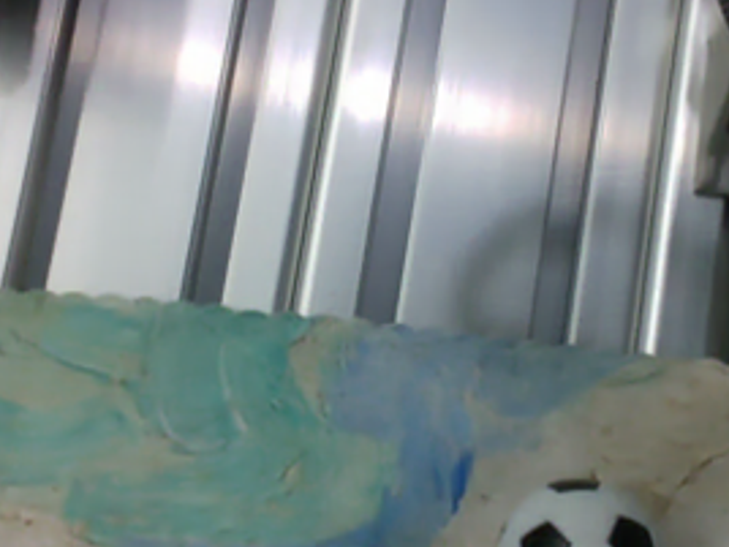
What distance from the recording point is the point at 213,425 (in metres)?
0.27

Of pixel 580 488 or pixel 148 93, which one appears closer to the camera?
pixel 580 488

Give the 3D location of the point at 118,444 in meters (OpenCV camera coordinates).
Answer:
(-0.054, 0.037, 0.271)

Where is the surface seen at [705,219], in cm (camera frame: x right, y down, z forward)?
(7.8, -1.2, 28.0)

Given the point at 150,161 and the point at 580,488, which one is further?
the point at 150,161

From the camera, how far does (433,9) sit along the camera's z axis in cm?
28.5

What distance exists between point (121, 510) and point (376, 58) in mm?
116

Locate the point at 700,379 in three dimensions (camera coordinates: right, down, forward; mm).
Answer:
(75, 24, 275)

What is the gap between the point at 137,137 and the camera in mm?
280

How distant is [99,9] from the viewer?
28.3 cm

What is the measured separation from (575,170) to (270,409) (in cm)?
8.8

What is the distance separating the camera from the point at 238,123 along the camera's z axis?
28.1cm

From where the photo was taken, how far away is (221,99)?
28.1 cm

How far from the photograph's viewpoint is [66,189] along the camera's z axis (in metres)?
0.28

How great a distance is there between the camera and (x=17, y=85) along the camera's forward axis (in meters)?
0.28

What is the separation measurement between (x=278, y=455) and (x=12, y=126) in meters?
0.10

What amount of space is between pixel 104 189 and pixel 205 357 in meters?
0.04

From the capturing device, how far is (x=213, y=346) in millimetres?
274

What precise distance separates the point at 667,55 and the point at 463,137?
0.169 ft

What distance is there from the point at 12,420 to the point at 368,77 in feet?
0.36
